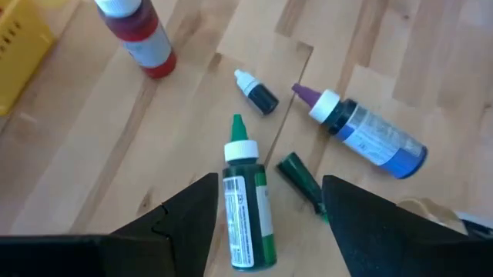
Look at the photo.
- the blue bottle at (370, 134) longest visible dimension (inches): 4.8
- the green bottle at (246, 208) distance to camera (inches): 7.1
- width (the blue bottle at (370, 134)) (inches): 1.3
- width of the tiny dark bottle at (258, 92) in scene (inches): 0.7
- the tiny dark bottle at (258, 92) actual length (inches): 2.0
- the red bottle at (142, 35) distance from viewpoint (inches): 6.8
